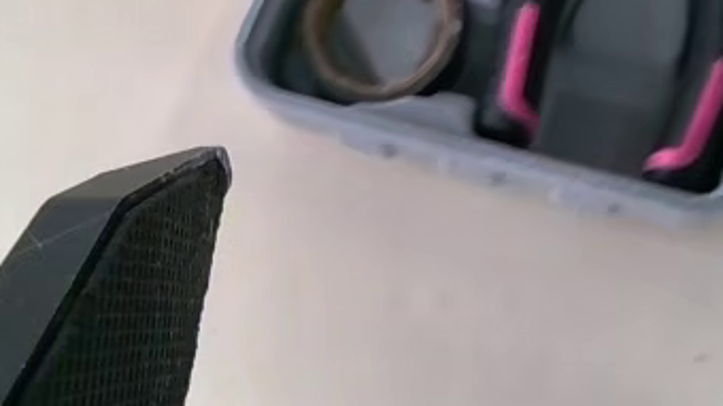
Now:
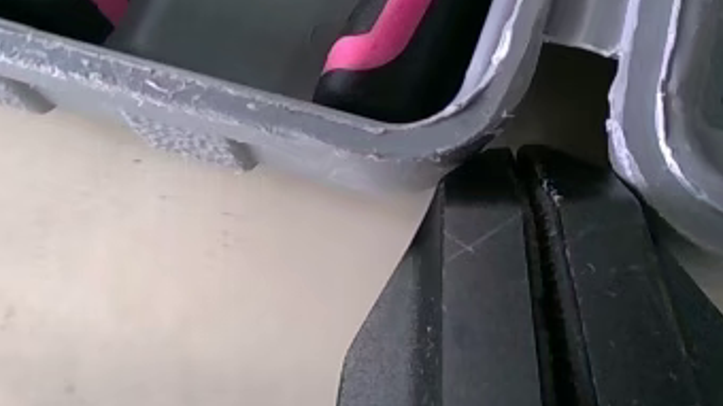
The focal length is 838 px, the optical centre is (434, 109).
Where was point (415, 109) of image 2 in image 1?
[701, 186]
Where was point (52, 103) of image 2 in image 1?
[515, 183]
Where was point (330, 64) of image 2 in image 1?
[655, 163]
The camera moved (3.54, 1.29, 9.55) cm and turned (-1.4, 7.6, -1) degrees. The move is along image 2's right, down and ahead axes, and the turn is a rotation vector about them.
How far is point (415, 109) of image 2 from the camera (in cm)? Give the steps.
Same point in image 1: (701, 186)
Lens distortion: small
With the camera's turn undone = (701, 186) rotated by (1.4, -7.6, 1) degrees = (581, 167)
Shift in x = 581 - 415 = 166 px
Pixels from centre = 581 - 434 = 147 px
Depth = (focal length * move right - pixels from centre * move ahead) / shift = (838 * 3.54 - 147 * 9.55) / 166 = (2966.52 - 1403.85) / 166 = 1562.67 / 166 = 9.4 cm
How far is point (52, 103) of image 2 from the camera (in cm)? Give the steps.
Same point in image 1: (515, 183)
Lens distortion: small
With the camera's turn undone = (515, 183) rotated by (1.4, -7.6, 1) degrees = (402, 163)
Shift in x = 402 - 52 = 350 px
Pixels from centre = 402 - 434 = -32 px
Depth = (focal length * move right - pixels from centre * move ahead) / shift = (838 * 3.54 - (-32) * 9.55) / 350 = (2966.52 - (-305.6)) / 350 = 3272.12 / 350 = 9.3 cm
